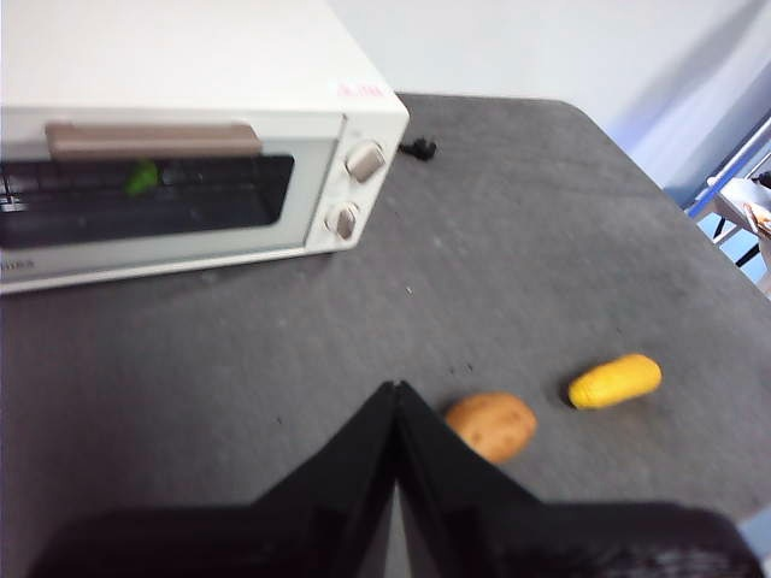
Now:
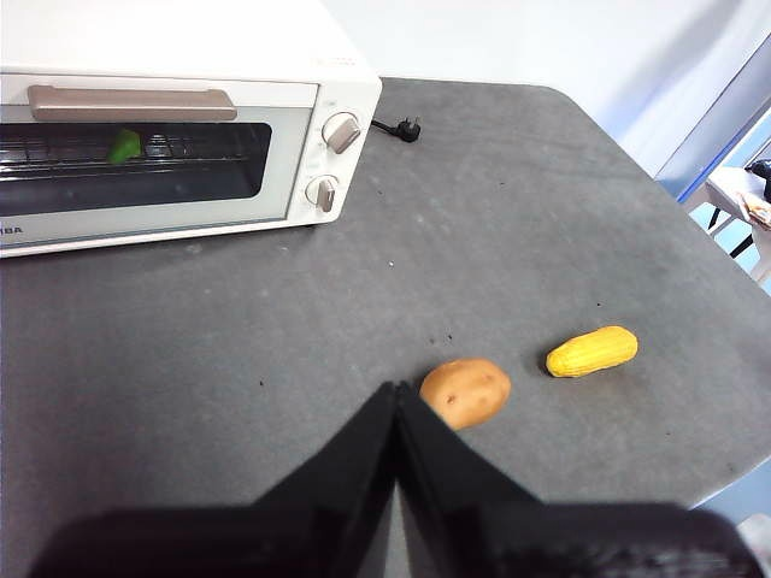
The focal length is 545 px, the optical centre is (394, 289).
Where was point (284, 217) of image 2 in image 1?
[303, 245]
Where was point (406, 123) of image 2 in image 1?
[422, 141]
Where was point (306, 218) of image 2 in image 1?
[325, 246]
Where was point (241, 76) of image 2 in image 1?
[268, 109]
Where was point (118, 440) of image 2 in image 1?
[135, 485]
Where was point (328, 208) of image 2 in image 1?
[347, 236]
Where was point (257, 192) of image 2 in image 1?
[275, 220]
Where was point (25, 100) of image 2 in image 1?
[43, 139]
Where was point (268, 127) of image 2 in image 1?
[290, 157]
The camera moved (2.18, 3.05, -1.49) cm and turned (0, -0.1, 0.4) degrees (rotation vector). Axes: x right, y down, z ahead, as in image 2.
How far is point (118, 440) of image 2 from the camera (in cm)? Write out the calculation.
In image 1: (135, 485)
Lens distortion: small
Corrected for the turn = (135, 485) rotated by (0, 0.1, -0.4) degrees = (138, 487)
Disparity in y = 487 - 440 = 47 px
Pixels from centre = 487 - 289 = 198 px
Depth = (focal length × move down - pixels from centre × move ahead) / disparity = (545 × 3.05 - 198 × (-1.49)) / 47 = (1662.25 - (-295.02)) / 47 = 1957.27 / 47 = 41.6 cm
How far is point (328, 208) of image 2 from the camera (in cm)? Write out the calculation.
In image 1: (347, 236)
Lens distortion: small
Corrected for the turn = (347, 236) rotated by (0, 0.1, -0.4) degrees = (348, 236)
Disparity in y = 236 - 208 = 28 px
Pixels from centre = 236 - 289 = -53 px
Depth = (focal length × move down - pixels from centre × move ahead) / disparity = (545 × 3.05 - (-53) × (-1.49)) / 28 = (1662.25 - 78.97) / 28 = 1583.28 / 28 = 56.5 cm
